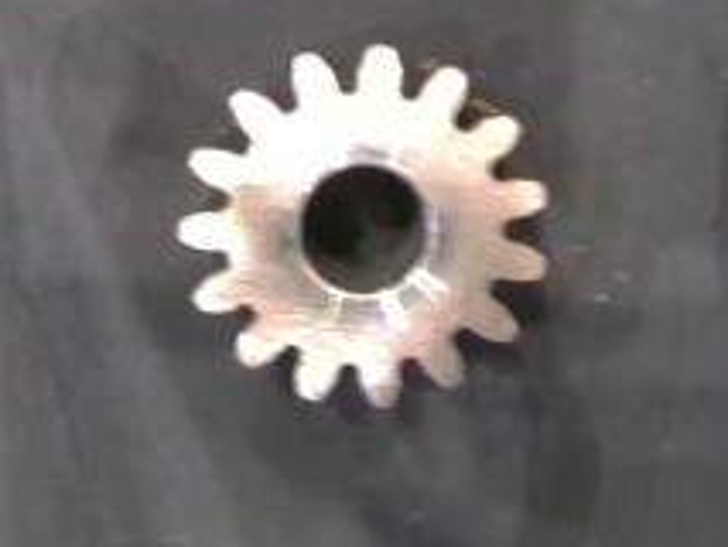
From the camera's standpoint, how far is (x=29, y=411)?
15.8 cm

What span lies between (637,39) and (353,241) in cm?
4.7

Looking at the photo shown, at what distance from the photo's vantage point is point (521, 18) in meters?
0.148

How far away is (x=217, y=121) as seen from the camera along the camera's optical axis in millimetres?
149

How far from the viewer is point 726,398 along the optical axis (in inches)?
6.37

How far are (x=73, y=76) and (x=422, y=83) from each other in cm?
4.8

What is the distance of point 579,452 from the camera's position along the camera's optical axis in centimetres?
16.3

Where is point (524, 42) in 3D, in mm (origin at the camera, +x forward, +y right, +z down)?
(149, 21, -31)

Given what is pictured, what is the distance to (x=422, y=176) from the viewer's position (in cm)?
13.7

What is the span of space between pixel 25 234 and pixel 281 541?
2.25 inches

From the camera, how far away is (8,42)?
14.6cm

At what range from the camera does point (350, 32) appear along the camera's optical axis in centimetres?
14.7

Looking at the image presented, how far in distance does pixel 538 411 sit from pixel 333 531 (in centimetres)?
3.4

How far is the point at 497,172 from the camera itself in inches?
6.01

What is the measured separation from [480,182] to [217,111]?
38 mm

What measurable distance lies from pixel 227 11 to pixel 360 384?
52 mm

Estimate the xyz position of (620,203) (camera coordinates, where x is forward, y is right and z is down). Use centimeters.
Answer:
(15.5, 3.5, -1.0)

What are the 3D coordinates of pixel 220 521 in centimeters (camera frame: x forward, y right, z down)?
(16.3, -2.1, 3.5)
